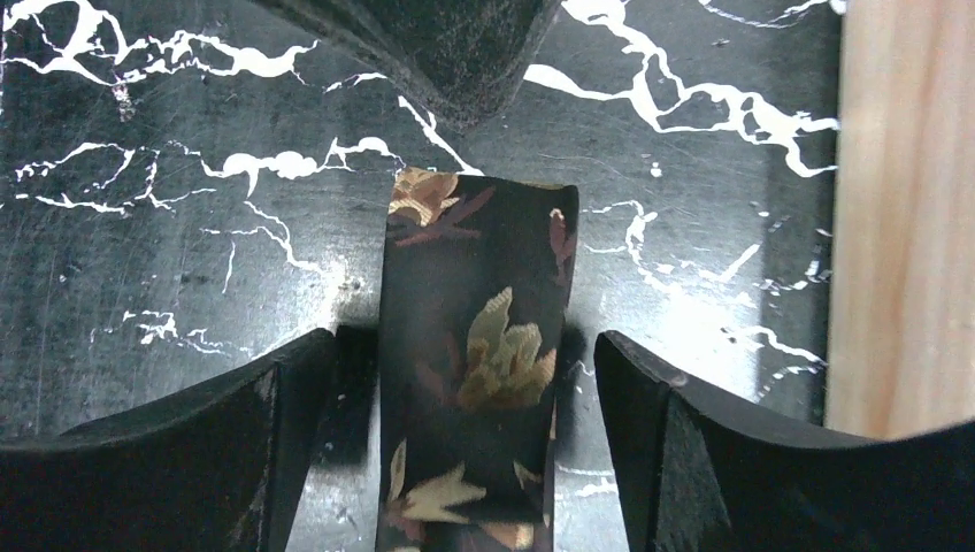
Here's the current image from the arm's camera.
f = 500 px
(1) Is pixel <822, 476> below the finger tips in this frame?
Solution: Yes.
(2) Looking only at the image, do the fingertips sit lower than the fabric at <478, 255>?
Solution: Yes.
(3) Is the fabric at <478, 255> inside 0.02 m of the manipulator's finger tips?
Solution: No.
